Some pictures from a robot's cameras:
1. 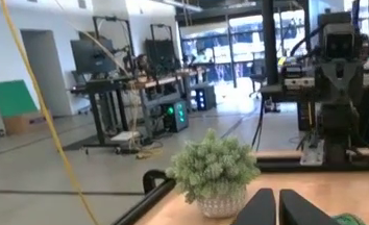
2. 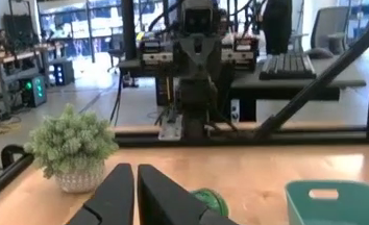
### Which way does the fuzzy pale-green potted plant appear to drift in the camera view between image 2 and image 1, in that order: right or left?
right

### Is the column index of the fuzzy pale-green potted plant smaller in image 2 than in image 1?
yes

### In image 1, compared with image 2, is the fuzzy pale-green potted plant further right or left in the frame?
right

